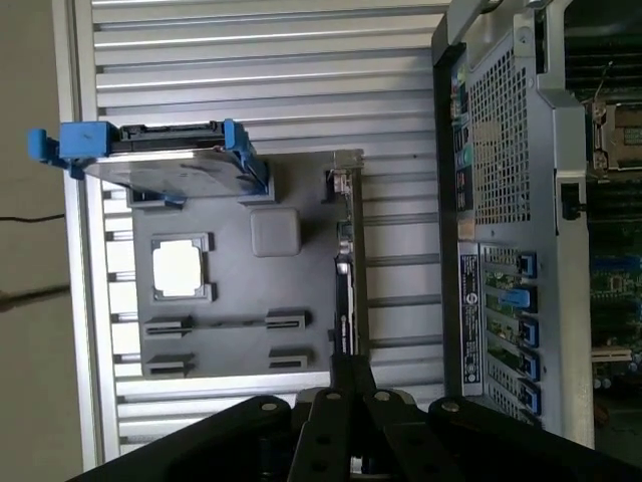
depth to the tray at x=242, y=291:
37.2 cm.
farther from camera (the point at x=240, y=318 vs the gpu at x=347, y=265):
The point at x=240, y=318.
the point at x=410, y=137 camera depth:
37.7 cm.
estimated depth of the point at x=268, y=445:
10.0 cm.
lens-to-point at x=135, y=153 distance:
22.4 cm.
depth of the point at x=66, y=73:
37.2 cm.
the point at x=497, y=281 depth from viewpoint:
32.5 cm.
